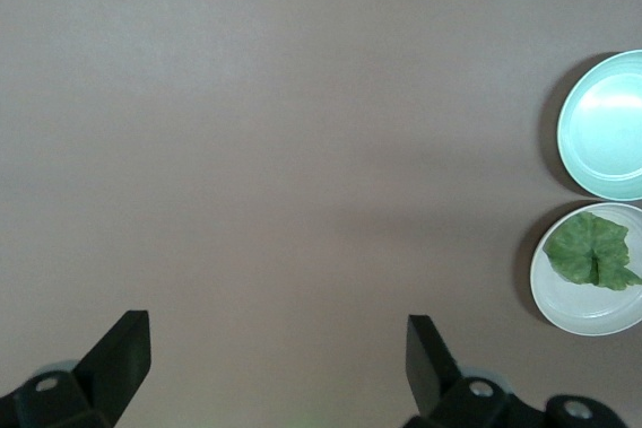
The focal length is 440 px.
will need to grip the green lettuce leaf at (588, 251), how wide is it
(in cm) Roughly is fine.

Probably around 10 centimetres.

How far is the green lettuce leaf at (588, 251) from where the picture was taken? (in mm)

Looks like 608 millimetres.

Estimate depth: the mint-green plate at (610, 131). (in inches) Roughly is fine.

Depth: 23 inches.

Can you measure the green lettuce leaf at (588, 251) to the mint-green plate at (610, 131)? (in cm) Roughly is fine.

Best guess: 17 centimetres.

